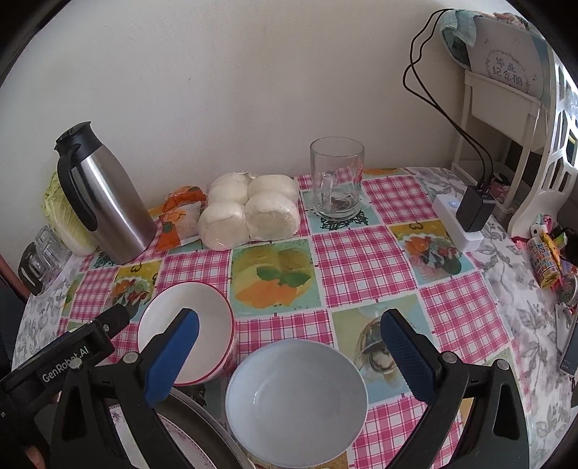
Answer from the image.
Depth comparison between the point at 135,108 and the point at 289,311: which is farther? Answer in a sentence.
Of the point at 135,108 and the point at 289,311, the one farther from the camera is the point at 135,108.
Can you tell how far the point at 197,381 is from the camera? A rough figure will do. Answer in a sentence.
Along the camera's viewing axis, the point at 197,381 is 6 inches out.
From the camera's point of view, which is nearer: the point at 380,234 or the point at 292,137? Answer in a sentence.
Between the point at 292,137 and the point at 380,234, the nearer to the camera turns out to be the point at 380,234.
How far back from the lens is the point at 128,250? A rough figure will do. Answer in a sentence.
In camera coordinates, the point at 128,250 has a depth of 13 inches.
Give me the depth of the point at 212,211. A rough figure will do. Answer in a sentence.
From the viewpoint of this photo, the point at 212,211 is 11 inches away.
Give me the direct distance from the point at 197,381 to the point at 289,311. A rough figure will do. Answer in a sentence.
The straight-line distance between the point at 197,381 and the point at 289,311 is 5 inches.
